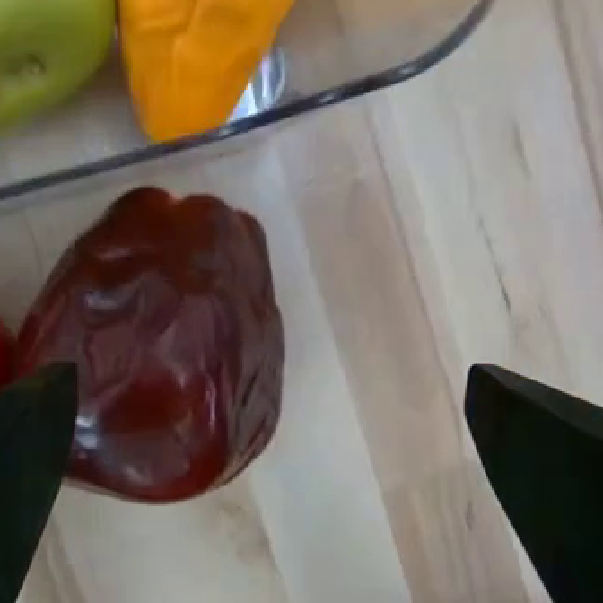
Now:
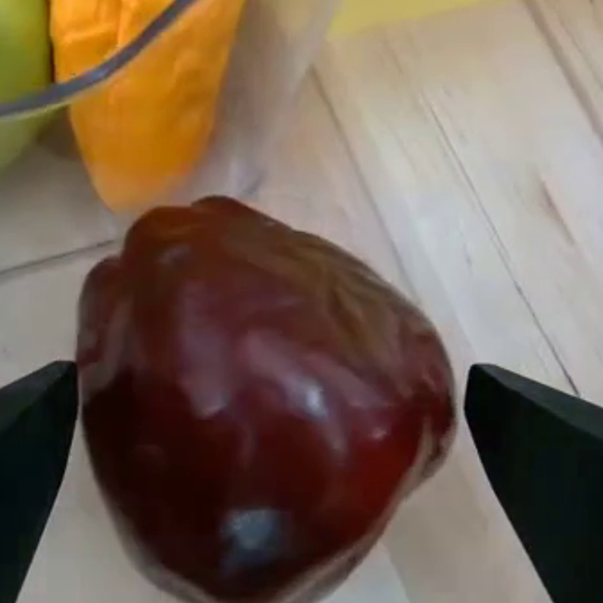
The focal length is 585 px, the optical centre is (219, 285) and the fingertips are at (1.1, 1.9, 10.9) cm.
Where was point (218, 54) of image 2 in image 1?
[269, 32]
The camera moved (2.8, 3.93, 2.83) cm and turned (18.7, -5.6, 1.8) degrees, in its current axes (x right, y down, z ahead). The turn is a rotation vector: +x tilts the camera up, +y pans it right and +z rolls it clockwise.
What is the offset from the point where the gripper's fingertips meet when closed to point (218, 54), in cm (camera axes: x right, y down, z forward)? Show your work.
Match in image 1: (269, 32)
Lens distortion: small
Corrected for the turn = (269, 32) rotated by (-18.7, 5.6, -1.8) degrees = (317, 233)
Shift in y = 233 - 54 = 179 px
Pixels from centre = 233 - 285 = -52 px
Depth = (focal length * move down - pixels from centre * move ahead) / shift = (585 * 3.93 - (-52) * 2.83) / 179 = (2299.05 - (-147.16)) / 179 = 2446.21 / 179 = 13.7 cm
Right of the camera = (x - centre x) * depth / focal length = (218 - 219) * 13.7 / 585 = 0.0 cm
Down from the camera = (y - centre y) * depth / focal length = (54 - 285) * 13.7 / 585 = -5.4 cm
Offset = (right, down, depth) - fingertips = (0.0, -5.4, 13.7) - (1.1, 1.9, 10.9) = (-1.1, -7.3, 2.8) cm
Between the fingers? no
